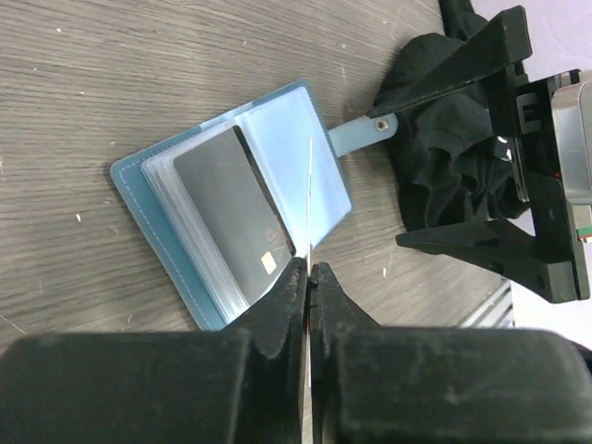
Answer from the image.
camera-to-surface at (281, 285) distance - 4.6 inches
the surface at (313, 60) distance from lens - 11.6 inches
the surface at (458, 65) distance from lens - 8.1 inches
distance from camera to the surface at (86, 168) - 6.8 inches
the surface at (573, 55) minus the surface at (68, 69) depth - 14.7 inches
